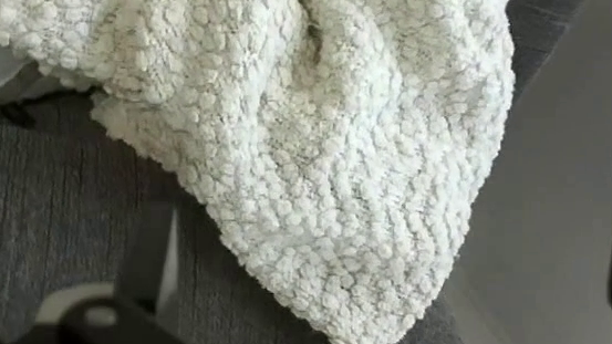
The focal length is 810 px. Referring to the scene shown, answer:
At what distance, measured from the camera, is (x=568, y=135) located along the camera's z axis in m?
1.210

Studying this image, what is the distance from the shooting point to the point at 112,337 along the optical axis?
0.109 m

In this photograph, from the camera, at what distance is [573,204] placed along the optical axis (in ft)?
3.937

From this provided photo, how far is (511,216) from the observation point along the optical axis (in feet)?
4.152

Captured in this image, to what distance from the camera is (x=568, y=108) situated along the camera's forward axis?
3.972ft

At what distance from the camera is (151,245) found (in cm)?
14.1

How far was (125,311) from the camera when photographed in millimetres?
115

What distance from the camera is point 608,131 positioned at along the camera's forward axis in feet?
3.837
